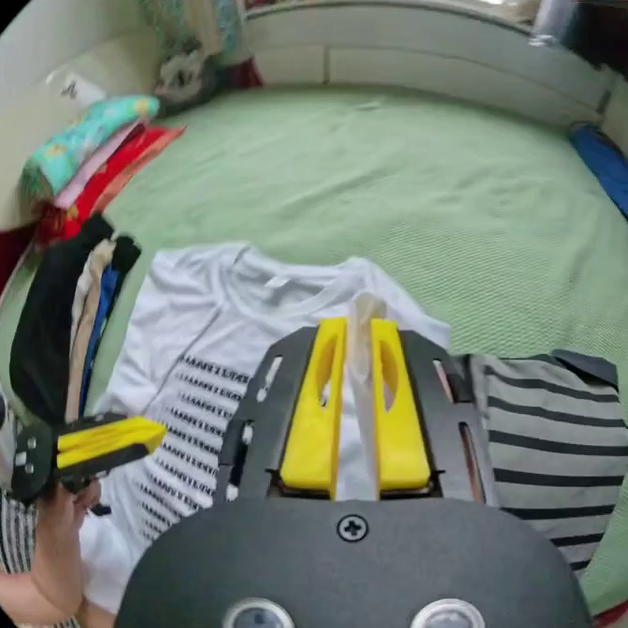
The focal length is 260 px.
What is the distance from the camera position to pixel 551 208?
1.291 ft

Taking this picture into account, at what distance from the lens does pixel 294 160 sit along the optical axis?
0.569 meters

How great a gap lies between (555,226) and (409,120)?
1.822ft

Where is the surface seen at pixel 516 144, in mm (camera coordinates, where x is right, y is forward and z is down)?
(592, 549, -549)

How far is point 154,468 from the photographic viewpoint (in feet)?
0.937

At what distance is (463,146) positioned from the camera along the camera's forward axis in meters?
0.549

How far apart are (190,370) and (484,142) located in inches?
35.28

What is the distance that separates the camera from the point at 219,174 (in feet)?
1.928

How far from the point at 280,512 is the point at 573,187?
886mm

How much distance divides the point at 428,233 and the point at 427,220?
0.035 meters

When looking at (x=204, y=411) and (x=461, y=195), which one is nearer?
(x=204, y=411)

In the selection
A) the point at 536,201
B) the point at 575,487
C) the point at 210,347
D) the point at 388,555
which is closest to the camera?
the point at 388,555

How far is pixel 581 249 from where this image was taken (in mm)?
328

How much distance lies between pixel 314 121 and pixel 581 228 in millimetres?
792

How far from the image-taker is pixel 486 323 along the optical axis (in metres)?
0.292

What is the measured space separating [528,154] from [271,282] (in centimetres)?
81.3

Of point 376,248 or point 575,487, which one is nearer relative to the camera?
point 575,487

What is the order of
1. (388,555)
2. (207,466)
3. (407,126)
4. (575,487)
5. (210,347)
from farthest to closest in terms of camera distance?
(407,126) > (210,347) > (207,466) > (575,487) > (388,555)

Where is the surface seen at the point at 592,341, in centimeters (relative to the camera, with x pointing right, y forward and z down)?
(42.1, 24.7, 3.6)

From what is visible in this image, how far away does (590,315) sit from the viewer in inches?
10.51

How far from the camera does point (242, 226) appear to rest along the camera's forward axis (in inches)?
18.17

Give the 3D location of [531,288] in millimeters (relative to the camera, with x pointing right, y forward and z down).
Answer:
(327, 306, -46)

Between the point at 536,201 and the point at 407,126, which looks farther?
the point at 407,126
